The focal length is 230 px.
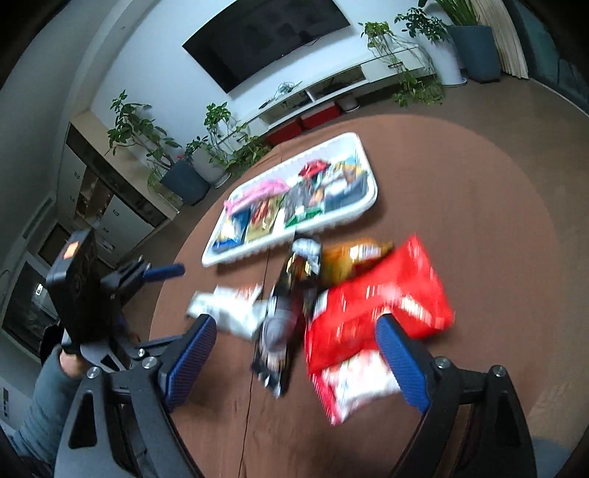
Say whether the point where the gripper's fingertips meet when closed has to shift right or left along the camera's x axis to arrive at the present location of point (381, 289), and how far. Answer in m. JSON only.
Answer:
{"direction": "right", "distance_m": 0.061}

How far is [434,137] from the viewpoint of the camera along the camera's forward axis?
0.27 m

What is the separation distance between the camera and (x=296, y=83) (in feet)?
5.42

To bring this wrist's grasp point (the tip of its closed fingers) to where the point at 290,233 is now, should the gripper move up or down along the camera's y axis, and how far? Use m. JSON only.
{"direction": "up", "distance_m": 0.063}

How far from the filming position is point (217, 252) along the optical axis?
35.3cm

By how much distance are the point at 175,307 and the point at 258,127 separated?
1954mm

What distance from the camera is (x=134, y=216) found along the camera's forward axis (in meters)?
2.90

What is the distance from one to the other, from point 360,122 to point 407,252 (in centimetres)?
38.7

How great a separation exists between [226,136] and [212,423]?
2.25 meters

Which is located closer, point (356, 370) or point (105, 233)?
point (356, 370)

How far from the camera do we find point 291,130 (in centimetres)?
189.9

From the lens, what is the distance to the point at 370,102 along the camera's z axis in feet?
5.50

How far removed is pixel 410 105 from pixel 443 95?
13.06 inches

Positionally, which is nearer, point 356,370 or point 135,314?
point 356,370

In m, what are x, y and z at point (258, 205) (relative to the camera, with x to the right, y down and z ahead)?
(-0.060, -0.083, 0.367)

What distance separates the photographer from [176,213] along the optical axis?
2.89m

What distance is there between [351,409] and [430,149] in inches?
13.19

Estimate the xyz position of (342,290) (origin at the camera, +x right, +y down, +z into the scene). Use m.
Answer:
(0.038, 0.028, 0.178)

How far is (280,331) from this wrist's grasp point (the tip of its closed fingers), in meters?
0.06

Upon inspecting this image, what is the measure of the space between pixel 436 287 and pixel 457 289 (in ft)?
0.15

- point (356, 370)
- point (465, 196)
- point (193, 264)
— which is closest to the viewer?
point (356, 370)

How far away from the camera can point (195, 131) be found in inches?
79.45

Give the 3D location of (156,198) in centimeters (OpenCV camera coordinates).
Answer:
(-191.7, -78.7, 264.8)

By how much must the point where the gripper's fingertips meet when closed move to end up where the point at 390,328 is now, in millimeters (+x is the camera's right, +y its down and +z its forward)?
(43, -2, -35)

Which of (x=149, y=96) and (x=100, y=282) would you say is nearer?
(x=100, y=282)

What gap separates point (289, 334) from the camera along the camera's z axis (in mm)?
185

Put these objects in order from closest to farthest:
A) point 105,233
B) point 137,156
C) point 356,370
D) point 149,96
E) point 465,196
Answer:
point 356,370 → point 465,196 → point 149,96 → point 137,156 → point 105,233
